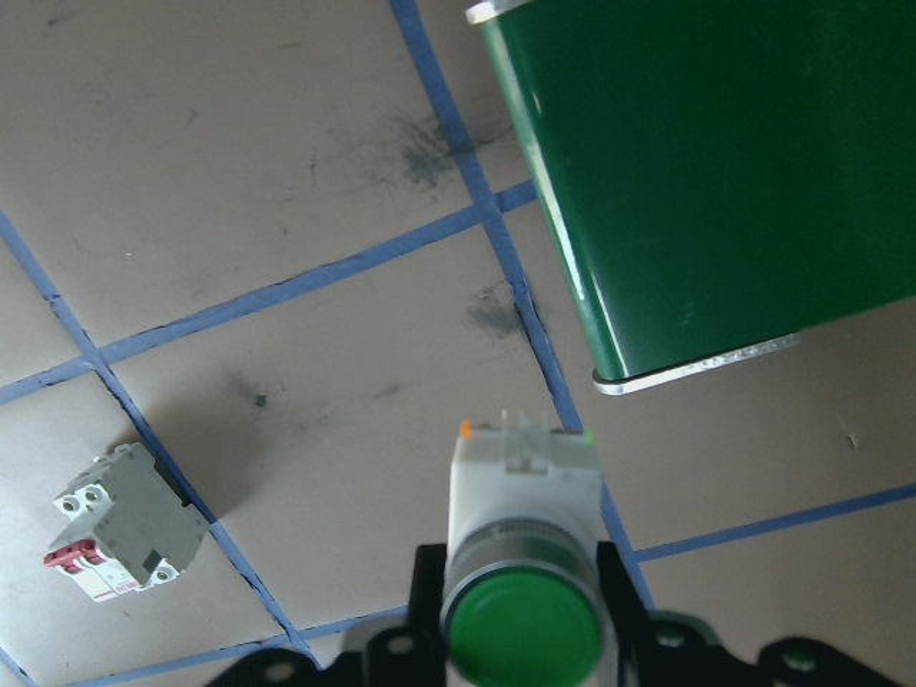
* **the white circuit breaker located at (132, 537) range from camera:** 37.2 cm.
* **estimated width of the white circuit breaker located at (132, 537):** 7.8 cm.
